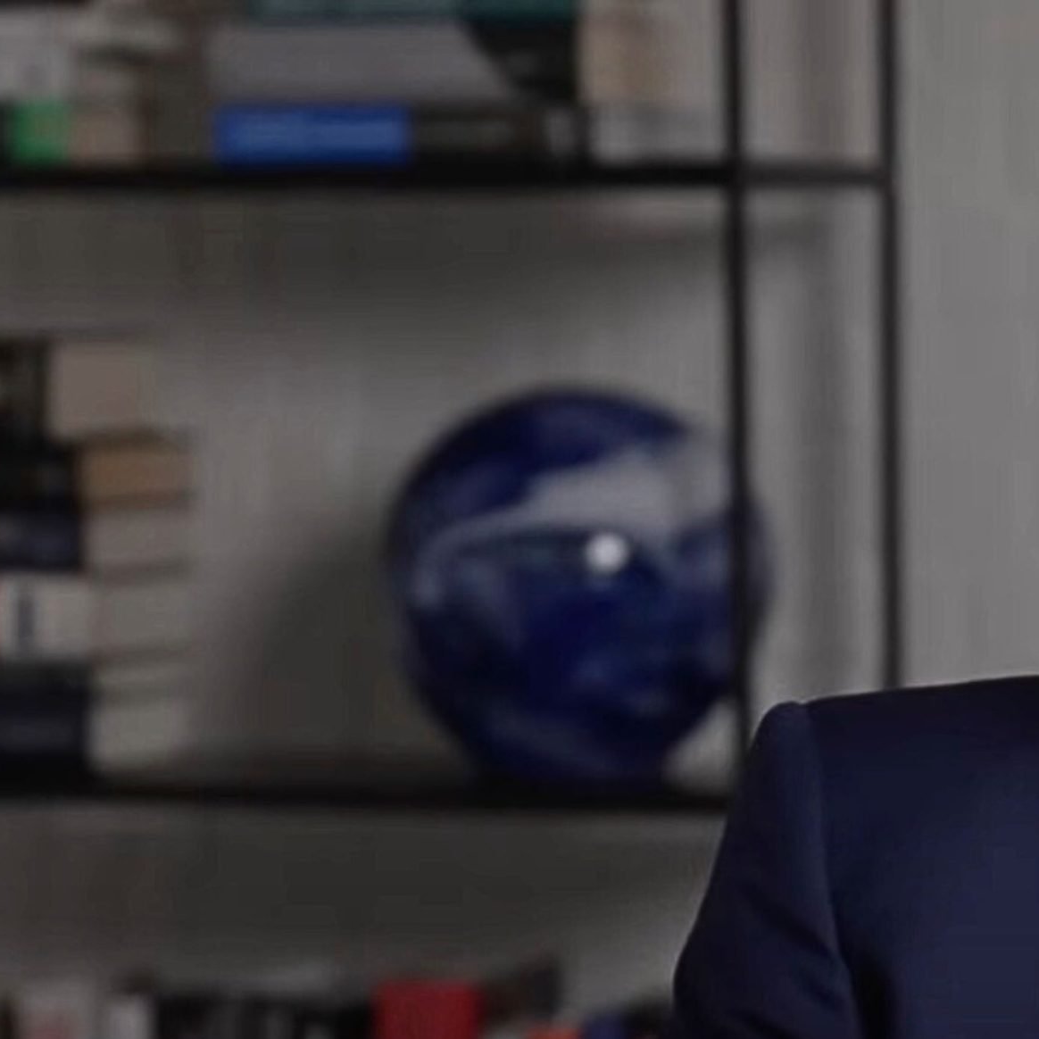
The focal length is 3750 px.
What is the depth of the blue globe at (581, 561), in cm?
266.0
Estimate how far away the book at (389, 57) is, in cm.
265.4
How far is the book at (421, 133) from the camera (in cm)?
265.4
